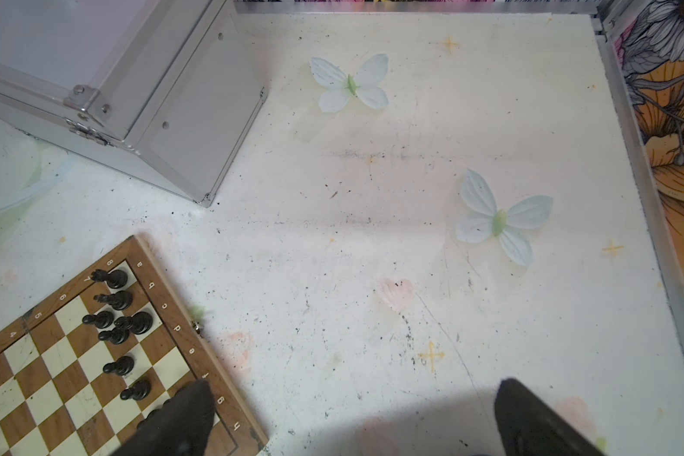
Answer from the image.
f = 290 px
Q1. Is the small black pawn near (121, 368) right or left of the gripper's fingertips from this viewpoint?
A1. left

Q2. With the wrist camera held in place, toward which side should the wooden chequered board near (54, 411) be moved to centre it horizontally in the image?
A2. right

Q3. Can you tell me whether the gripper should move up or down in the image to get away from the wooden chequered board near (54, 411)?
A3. up

